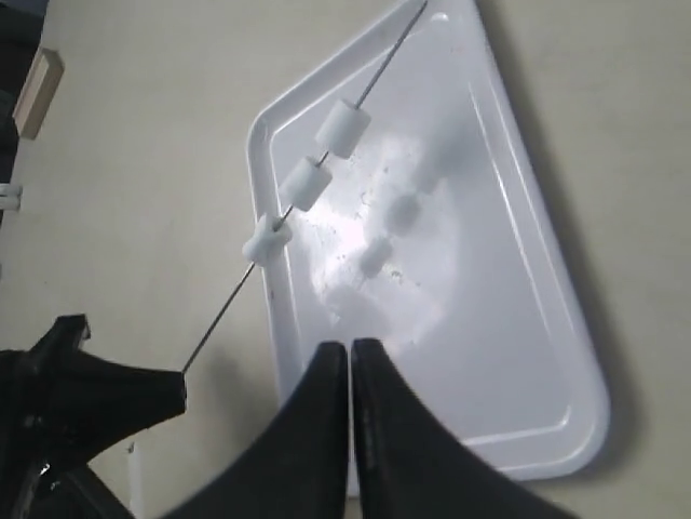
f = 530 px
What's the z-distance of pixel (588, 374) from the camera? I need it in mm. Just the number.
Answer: 225
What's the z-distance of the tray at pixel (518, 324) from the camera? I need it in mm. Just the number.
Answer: 251
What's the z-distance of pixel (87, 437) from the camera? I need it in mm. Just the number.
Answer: 289
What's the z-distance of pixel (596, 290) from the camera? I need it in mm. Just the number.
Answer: 232
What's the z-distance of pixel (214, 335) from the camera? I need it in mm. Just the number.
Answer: 411
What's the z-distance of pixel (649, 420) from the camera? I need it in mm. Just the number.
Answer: 212
